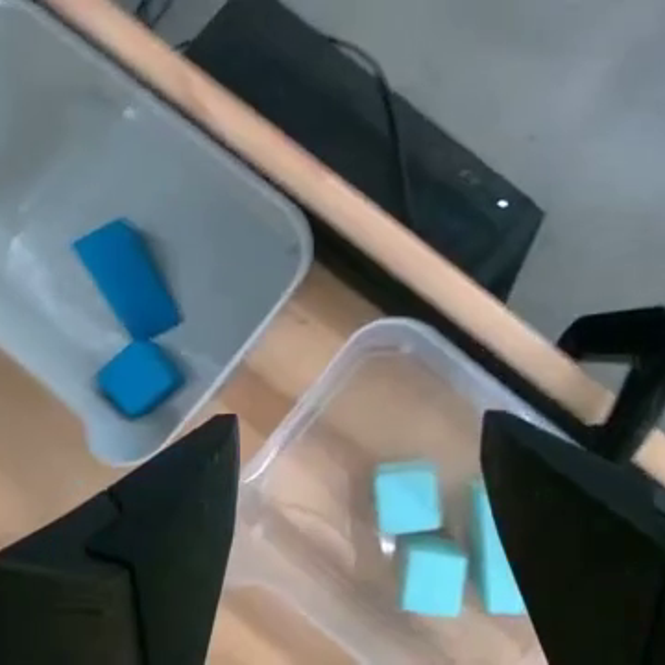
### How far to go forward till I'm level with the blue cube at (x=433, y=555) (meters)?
0.146 meters

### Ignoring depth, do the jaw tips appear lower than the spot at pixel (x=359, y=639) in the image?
no

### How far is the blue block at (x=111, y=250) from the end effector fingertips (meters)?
0.249 meters

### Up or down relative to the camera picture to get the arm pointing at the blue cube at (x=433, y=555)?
down

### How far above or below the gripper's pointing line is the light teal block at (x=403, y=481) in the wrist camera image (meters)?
0.119 meters down

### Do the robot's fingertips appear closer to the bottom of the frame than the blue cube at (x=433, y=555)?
no

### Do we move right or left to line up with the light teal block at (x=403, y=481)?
right

